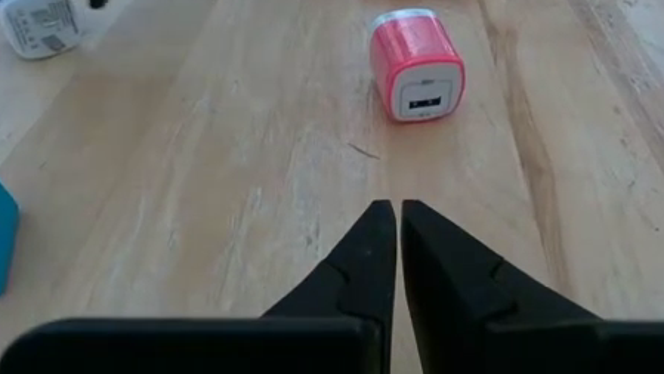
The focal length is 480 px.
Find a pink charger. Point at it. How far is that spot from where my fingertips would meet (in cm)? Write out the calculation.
Where the fingertips would meet: at (392, 216), depth: about 11.0 cm
Pink charger: at (414, 58), depth: about 16.8 cm
Forward = object depth - fingertip depth = 16.8 - 11.0 = 5.8 cm
Right of the fingertips: about 1.3 cm
Down from the fingertips: about -4.5 cm
Straight-line distance = sqrt(forward^2 + right^2 + down^2) = sqrt(5.8^2 + 1.3^2 + (-4.5)^2) = 7.5 cm
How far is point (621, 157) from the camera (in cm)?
16.9
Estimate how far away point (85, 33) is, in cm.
23.9
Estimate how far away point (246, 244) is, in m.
0.15
